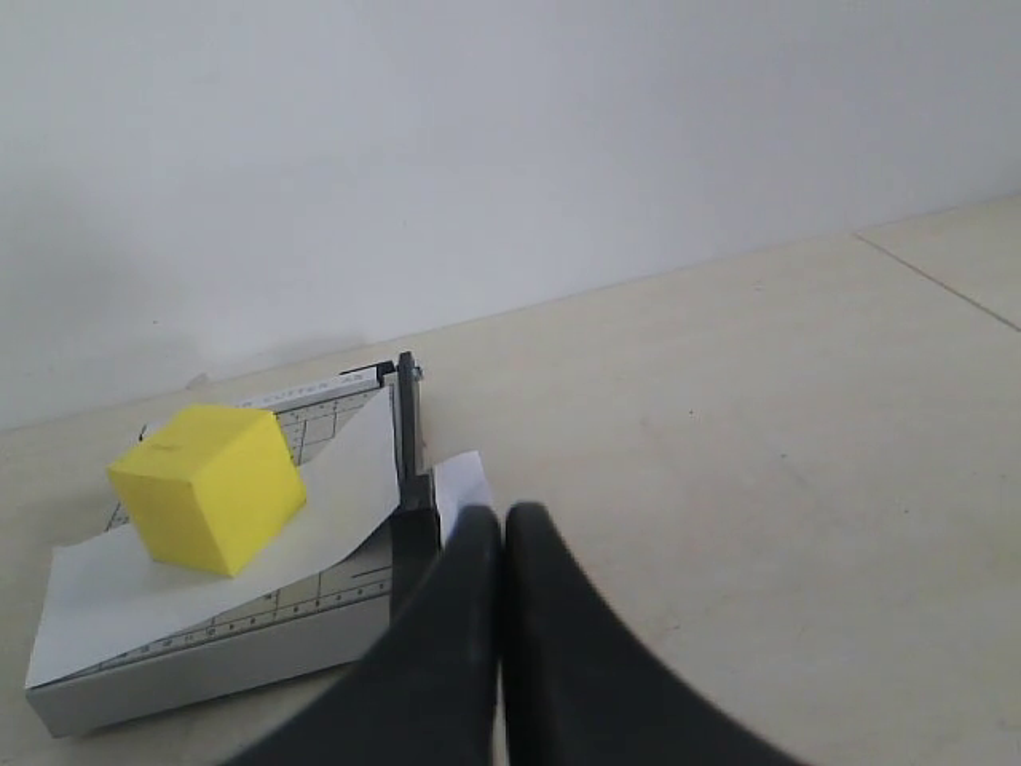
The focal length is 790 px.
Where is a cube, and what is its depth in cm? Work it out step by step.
Location: (208, 490)
Opposite edges: (143, 542), (283, 434)
Size in the image = sqrt((283 - 143)**2 + (542 - 434)**2) = 177 px
Physical size ~ 9.1 cm
Distance = focal length * physical size / size in the image = 790 * 9.1 / 177 = 40.6 cm
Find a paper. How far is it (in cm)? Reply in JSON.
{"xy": [115, 599], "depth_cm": 40.5}
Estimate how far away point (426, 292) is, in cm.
68.6
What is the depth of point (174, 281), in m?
0.657
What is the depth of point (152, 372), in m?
0.693
